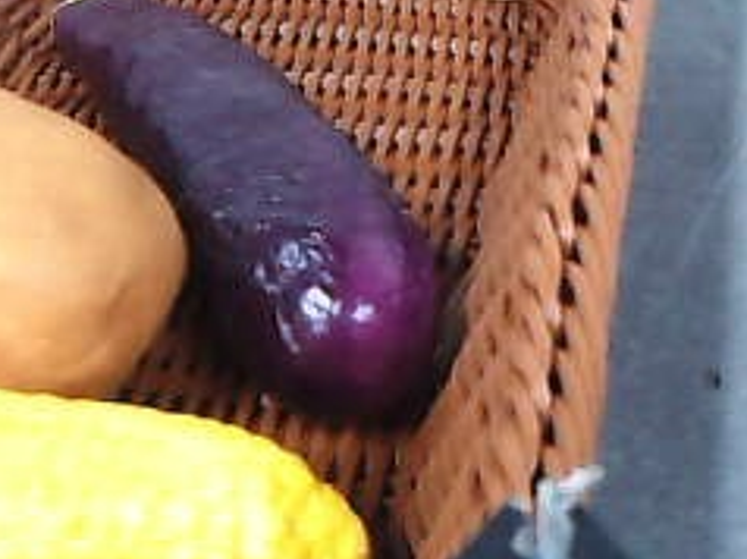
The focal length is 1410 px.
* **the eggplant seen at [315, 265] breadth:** 36 millimetres.
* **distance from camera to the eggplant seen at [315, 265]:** 245 millimetres.
